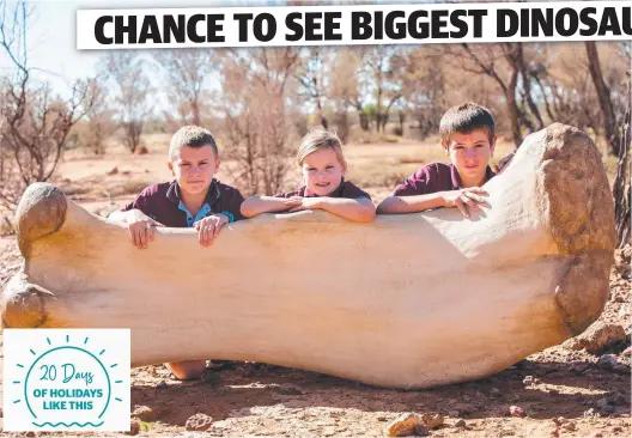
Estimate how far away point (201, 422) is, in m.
2.744
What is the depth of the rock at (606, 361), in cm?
332.9
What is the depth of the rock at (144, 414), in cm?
290.6
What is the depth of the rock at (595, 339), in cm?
357.0
